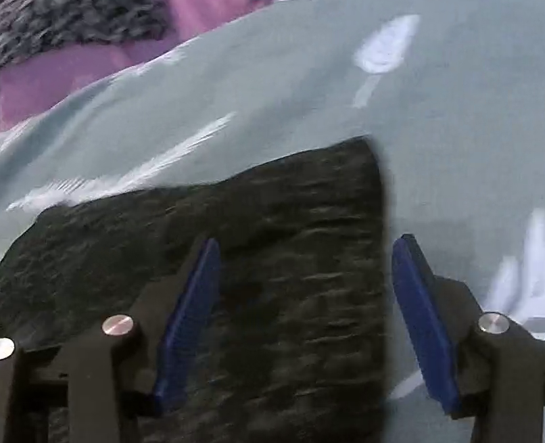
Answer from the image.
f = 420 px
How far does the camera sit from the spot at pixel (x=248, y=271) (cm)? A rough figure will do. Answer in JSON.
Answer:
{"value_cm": 20}
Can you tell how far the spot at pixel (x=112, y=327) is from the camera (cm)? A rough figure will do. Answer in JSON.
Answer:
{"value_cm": 8}
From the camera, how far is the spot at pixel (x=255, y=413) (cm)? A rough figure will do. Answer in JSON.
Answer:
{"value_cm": 16}
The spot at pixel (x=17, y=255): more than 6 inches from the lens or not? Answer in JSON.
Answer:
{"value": true}
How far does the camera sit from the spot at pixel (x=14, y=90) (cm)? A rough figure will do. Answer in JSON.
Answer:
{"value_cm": 81}
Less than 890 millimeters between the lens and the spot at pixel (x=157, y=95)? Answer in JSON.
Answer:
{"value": true}
